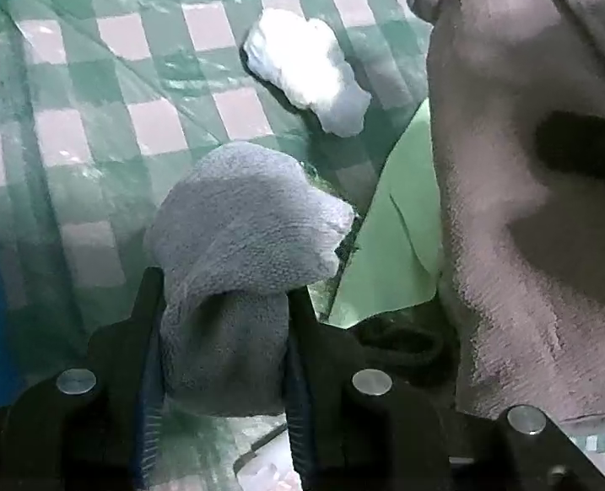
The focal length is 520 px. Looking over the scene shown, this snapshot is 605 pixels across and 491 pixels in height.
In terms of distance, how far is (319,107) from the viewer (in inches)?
12.11

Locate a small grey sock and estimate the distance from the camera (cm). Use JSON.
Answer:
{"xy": [240, 231], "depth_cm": 10.1}

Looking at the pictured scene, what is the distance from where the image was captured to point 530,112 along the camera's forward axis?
0.547 feet

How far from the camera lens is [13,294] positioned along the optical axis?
9.23 inches

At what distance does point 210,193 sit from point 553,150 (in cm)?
11.7

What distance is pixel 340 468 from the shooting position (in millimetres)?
74

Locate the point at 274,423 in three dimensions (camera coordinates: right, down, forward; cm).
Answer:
(-1.2, 9.5, 26.4)

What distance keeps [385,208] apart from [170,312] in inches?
9.17

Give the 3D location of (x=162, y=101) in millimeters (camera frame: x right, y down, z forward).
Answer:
(-84, -86, 296)

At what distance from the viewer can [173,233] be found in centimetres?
11.0

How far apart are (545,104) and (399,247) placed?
0.155 meters

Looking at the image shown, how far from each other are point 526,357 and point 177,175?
0.209 metres

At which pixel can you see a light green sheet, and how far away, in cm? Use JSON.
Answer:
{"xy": [400, 223], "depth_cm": 31.5}

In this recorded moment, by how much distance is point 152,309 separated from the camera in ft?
0.320

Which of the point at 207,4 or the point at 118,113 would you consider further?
the point at 207,4

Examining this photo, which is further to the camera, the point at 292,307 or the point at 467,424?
the point at 292,307

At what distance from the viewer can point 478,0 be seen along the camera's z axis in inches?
6.99

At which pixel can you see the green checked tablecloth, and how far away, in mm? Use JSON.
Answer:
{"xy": [138, 88], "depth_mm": 292}

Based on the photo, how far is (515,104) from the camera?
0.557ft

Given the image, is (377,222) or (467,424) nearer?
(467,424)
